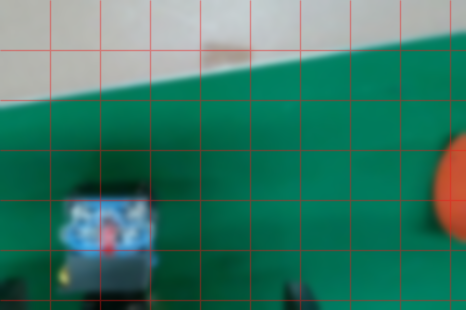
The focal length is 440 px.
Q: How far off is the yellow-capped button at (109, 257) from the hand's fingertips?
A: approx. 1.2 in
